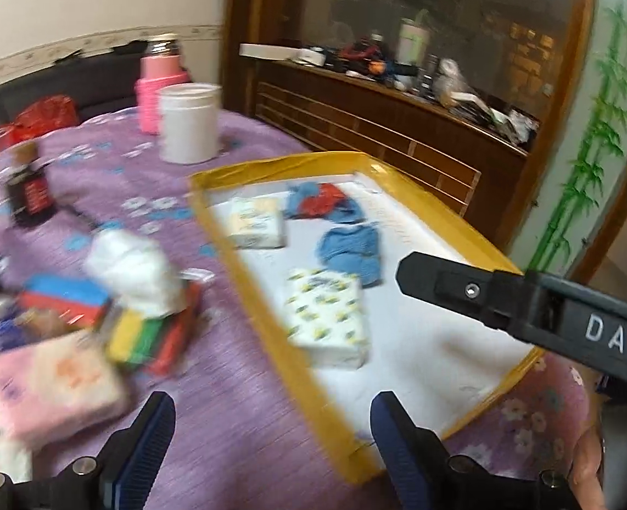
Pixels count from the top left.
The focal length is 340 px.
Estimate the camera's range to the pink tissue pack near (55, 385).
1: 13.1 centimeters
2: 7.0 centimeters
1
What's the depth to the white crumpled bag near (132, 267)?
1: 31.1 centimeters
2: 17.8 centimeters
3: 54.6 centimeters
2
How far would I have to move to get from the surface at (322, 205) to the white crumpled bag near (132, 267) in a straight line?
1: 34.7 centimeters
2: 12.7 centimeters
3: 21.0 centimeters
3
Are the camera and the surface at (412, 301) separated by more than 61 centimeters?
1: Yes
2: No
2
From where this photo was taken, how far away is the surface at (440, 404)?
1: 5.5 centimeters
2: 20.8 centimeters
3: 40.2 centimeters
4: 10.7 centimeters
2
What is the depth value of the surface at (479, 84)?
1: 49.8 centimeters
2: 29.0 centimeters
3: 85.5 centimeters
3
